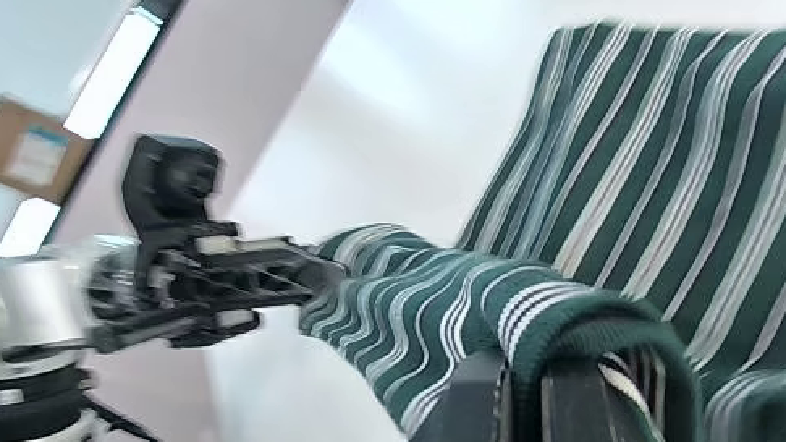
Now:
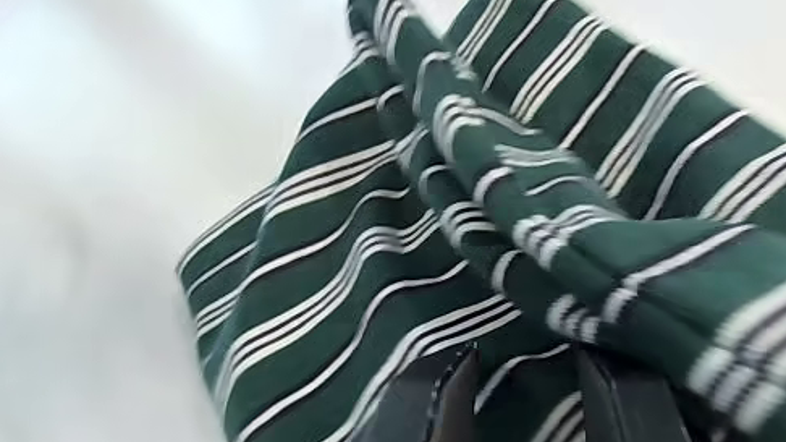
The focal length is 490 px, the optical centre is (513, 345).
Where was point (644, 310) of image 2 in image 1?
moved
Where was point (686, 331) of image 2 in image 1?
moved
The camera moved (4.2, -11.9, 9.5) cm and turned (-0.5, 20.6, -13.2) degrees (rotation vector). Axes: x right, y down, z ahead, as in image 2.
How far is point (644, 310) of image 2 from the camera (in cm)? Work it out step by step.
Match in image 1: it moved, so can't triangulate
Depth ≈ 7.4 cm
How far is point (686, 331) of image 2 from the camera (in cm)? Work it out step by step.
Match in image 1: it moved, so can't triangulate
Depth ≈ 7.1 cm
